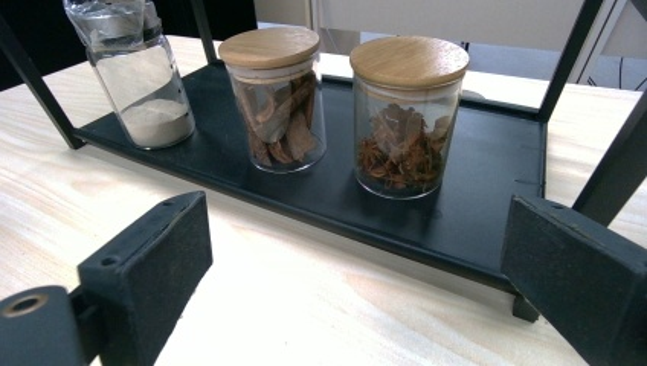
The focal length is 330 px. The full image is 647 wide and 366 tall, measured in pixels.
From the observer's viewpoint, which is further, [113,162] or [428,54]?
[113,162]

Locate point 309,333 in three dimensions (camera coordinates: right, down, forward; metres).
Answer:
(-0.007, 0.076, 0.168)

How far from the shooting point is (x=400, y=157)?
0.674ft

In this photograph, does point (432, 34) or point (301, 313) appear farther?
point (432, 34)

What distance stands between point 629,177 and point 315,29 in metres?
1.760

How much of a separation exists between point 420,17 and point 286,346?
5.212 ft

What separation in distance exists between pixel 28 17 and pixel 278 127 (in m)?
0.957

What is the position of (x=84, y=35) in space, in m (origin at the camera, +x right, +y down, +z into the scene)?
(-0.165, -0.103, 0.228)

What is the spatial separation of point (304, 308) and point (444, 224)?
0.327ft

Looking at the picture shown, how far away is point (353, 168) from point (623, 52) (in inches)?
59.34

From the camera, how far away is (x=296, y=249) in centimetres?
21.0

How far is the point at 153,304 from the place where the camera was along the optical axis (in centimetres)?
6.0

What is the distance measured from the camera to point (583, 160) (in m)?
0.266

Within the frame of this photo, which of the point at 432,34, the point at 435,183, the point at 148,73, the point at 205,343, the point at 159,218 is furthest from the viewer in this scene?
the point at 432,34

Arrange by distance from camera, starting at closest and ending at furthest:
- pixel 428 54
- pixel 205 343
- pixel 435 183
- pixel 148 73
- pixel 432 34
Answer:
pixel 205 343, pixel 428 54, pixel 435 183, pixel 148 73, pixel 432 34

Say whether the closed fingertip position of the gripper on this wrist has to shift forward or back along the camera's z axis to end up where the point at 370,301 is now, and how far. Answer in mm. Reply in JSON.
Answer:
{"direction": "forward", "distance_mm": 68}

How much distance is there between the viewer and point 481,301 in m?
0.178

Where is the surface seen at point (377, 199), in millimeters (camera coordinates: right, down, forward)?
(38, 10, 227)

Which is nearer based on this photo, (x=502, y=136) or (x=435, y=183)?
(x=435, y=183)

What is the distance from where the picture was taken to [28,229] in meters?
0.234

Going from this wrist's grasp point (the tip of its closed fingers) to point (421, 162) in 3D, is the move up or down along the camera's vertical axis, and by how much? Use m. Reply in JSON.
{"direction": "up", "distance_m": 0.022}

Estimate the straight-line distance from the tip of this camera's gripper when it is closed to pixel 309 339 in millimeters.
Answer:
89

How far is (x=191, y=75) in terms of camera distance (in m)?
0.412

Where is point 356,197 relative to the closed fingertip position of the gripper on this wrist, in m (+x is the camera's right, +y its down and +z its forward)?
(0.014, 0.001, 0.118)

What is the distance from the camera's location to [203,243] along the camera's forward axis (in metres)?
0.081

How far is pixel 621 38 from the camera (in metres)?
1.183
